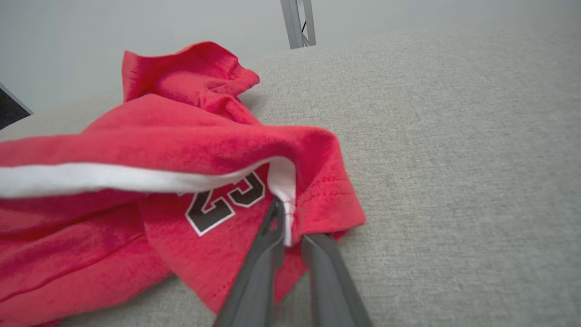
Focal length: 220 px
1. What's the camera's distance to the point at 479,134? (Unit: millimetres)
~131 millimetres
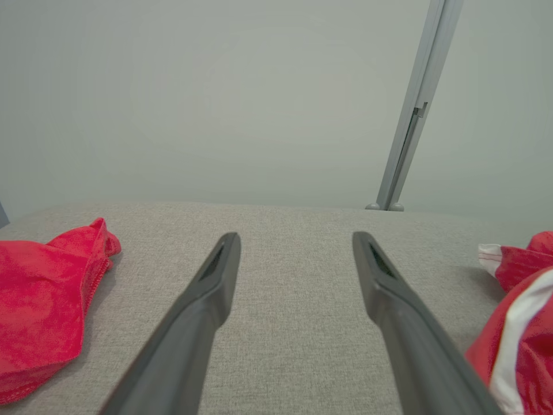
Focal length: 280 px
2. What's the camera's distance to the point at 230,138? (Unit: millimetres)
~654 millimetres
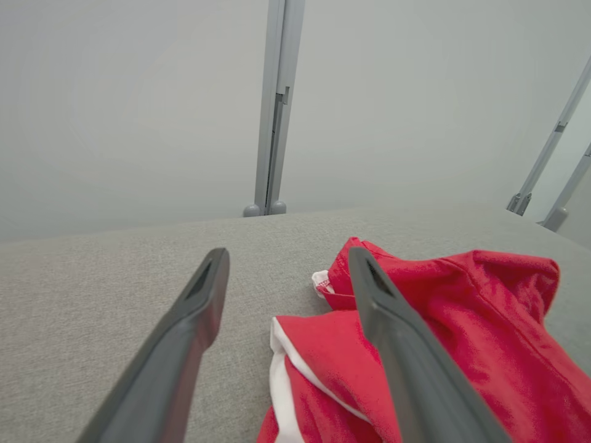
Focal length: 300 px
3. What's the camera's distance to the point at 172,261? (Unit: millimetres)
~303 millimetres
